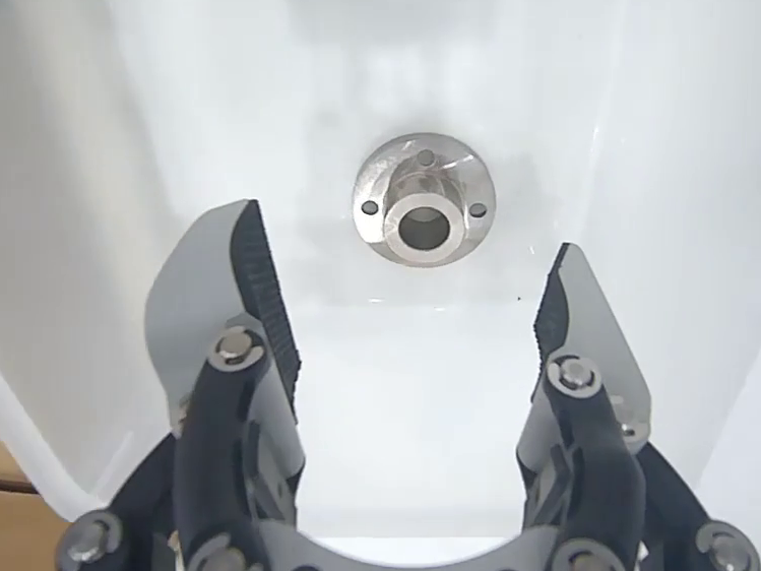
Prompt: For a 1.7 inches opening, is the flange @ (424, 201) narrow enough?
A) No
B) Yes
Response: A

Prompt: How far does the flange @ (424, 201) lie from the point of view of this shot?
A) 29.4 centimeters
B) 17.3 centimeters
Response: B

